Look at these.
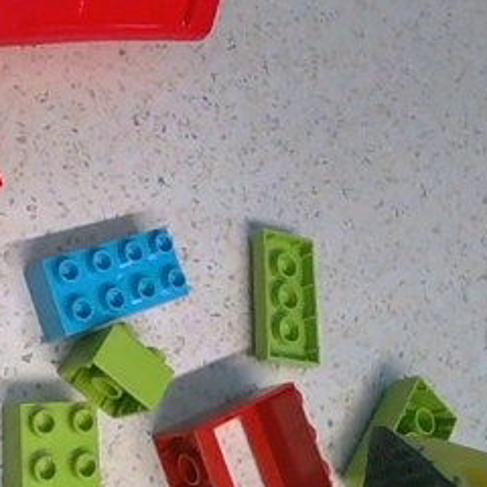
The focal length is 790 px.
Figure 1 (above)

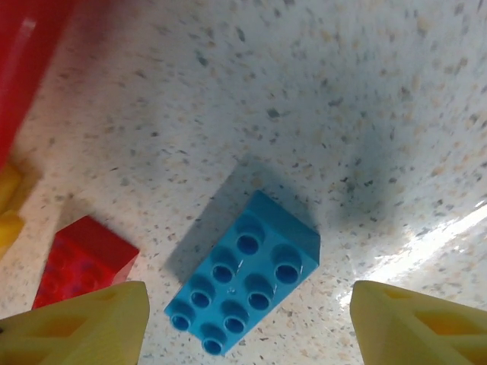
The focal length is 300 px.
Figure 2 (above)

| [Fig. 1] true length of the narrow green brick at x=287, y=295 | 6.4 centimeters |
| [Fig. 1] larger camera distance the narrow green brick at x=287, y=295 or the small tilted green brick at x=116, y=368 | the narrow green brick |
